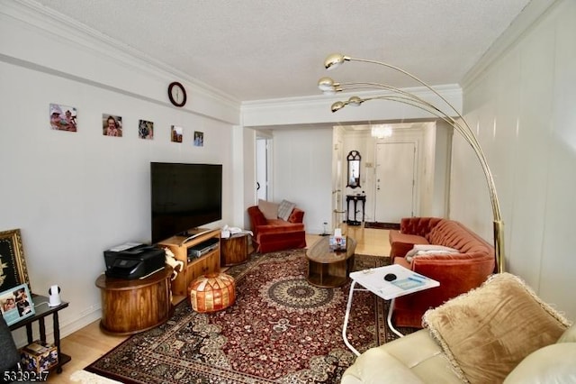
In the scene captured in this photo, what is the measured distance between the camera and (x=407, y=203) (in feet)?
24.0

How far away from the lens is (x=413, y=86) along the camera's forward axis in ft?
12.6

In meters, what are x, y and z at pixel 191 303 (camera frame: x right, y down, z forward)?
(-0.99, 1.13, 2.96)

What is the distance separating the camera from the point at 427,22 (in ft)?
7.20

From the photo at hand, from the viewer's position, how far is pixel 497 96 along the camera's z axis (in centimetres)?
272

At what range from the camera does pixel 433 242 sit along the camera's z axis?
391cm

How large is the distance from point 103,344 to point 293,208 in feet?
12.1

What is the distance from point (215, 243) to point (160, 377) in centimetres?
189

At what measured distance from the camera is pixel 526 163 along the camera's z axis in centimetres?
215

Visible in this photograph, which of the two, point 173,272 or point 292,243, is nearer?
point 173,272

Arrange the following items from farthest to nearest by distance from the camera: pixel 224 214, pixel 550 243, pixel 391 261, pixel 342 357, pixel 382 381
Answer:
pixel 224 214 → pixel 391 261 → pixel 342 357 → pixel 550 243 → pixel 382 381

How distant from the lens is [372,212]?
7664 millimetres

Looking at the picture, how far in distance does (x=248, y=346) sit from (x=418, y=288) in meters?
1.39

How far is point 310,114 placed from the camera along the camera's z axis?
180 inches

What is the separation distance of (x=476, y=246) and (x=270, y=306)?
2047 mm

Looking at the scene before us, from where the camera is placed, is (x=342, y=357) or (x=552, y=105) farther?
(x=342, y=357)

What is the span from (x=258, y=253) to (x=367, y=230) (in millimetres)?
3047

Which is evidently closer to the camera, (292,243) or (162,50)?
(162,50)

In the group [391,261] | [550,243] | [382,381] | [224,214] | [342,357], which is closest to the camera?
[382,381]

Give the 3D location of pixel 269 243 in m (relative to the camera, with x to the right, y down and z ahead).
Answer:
(-0.31, 0.87, 4.86)

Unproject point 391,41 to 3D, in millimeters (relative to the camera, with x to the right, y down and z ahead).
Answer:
(897, -1312, 2527)

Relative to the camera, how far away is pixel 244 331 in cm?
253

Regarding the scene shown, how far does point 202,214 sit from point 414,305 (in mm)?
2588
